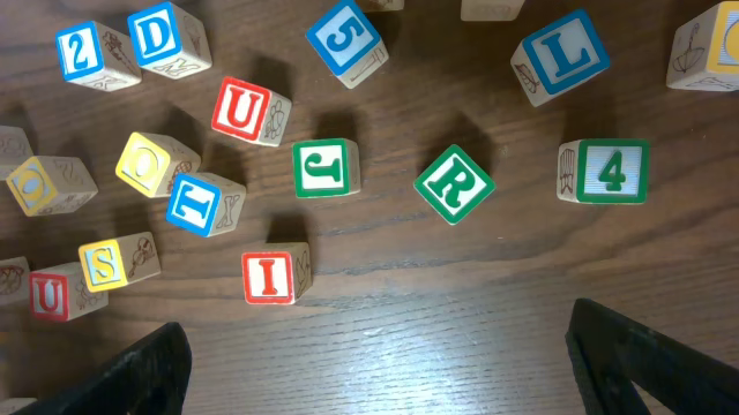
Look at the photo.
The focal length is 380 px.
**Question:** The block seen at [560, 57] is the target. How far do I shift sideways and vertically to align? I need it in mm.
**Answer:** 90mm right, 63mm up

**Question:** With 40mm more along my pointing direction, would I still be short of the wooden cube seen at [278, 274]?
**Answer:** yes

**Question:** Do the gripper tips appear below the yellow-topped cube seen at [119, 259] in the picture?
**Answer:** yes

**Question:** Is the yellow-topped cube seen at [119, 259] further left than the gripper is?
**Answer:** yes

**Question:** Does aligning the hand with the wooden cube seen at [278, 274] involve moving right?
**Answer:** no

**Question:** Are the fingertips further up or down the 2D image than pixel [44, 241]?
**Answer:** down

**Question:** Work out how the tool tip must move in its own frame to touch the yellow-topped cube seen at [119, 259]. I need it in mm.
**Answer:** 151mm left, 53mm down, 120mm forward

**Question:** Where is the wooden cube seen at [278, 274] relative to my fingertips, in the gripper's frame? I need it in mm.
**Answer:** 49mm left, 50mm down, 101mm forward

